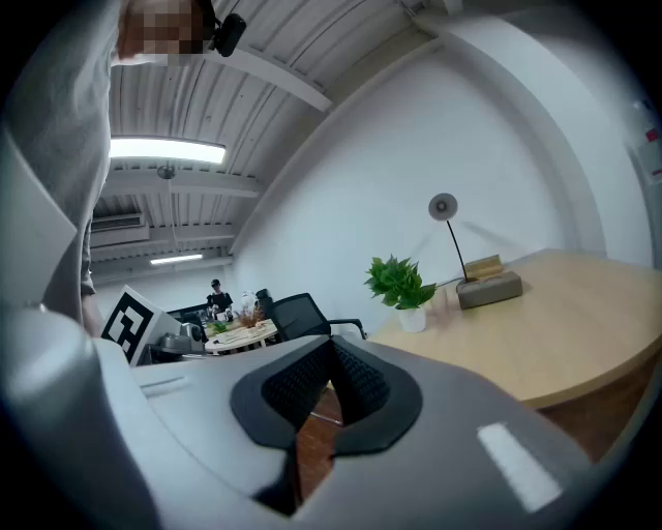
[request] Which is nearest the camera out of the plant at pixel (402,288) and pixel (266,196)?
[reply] plant at pixel (402,288)
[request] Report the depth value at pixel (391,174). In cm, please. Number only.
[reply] 107.7
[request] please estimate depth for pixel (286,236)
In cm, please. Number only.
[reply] 202.2
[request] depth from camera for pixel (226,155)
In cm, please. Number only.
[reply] 158.1
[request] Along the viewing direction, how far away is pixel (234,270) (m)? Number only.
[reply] 3.761
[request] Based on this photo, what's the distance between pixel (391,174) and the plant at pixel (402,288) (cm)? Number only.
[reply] 100.0
